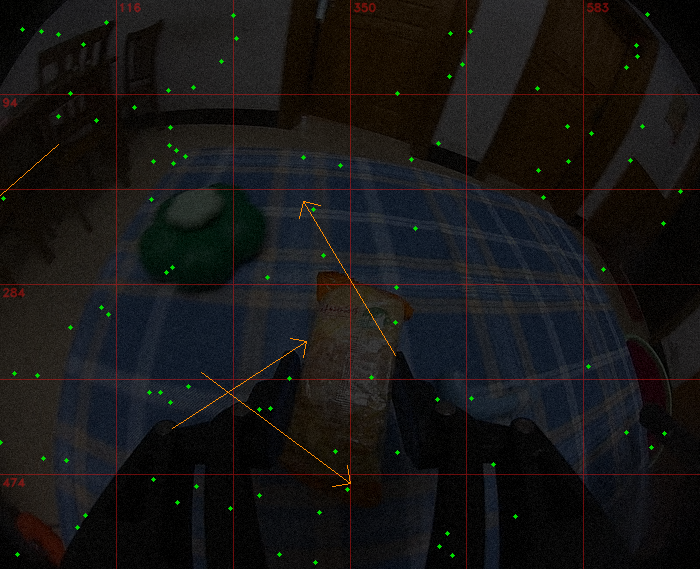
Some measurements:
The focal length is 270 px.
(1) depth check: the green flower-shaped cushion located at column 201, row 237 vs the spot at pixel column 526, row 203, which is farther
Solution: the spot at pixel column 526, row 203
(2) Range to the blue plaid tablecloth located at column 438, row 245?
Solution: 21 centimeters
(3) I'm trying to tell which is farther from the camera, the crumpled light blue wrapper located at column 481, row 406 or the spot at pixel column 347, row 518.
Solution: the crumpled light blue wrapper located at column 481, row 406
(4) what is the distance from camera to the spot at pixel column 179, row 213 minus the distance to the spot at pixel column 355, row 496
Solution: 6 centimeters
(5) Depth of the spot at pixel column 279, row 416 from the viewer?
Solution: 8 centimeters
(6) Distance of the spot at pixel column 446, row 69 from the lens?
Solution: 103 centimeters
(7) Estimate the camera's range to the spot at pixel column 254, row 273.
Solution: 17 centimeters
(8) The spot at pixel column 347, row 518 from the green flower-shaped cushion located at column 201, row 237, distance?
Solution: 18 centimeters
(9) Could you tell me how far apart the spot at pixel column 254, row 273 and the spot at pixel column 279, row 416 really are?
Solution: 11 centimeters
